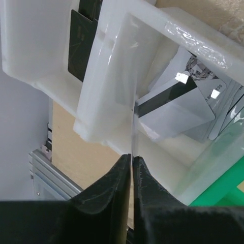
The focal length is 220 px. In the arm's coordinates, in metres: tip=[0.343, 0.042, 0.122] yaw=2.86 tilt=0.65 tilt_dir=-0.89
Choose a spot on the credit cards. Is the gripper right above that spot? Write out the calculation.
Credit cards: at (180, 118)
Where the gripper would land: (185, 111)
Gap right in the image: about -0.005 m
Gap up in the image: about -0.011 m
Image right, in the arm's axes = (cos(yaw), sin(yaw)) = (cos(2.86), sin(2.86)) = (-0.961, 0.278)
Image up, in the arm's axes = (-sin(yaw), cos(yaw)) = (-0.278, -0.961)
Move = gap right * image right + gap up * image up = -0.005 * (-0.961, 0.278) + (-0.011) * (-0.278, -0.961) = (0.008, 0.009) m
Goal = tip + move = (0.343, 0.042) + (0.008, 0.009) = (0.351, 0.051) m
Distance to move = sqrt(0.008^2 + 0.009^2) = 0.012 m
Lined up (within 0.02 m)? 0.012 < 0.02, so yes
